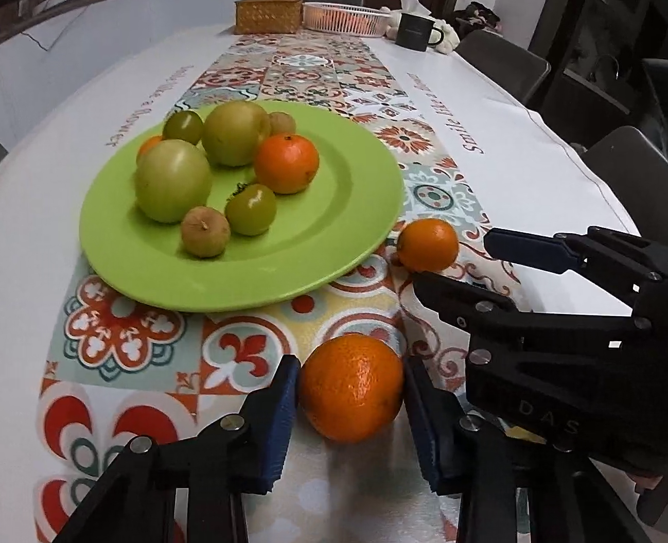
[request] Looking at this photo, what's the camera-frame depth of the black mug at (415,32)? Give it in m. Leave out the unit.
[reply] 0.60
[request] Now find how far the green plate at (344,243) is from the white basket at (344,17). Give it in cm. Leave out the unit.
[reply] 78
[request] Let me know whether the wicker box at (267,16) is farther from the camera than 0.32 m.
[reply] Yes
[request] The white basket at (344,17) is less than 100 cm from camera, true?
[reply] Yes
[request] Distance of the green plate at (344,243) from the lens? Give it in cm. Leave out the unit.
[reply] 16
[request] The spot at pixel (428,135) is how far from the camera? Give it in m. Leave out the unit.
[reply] 0.30
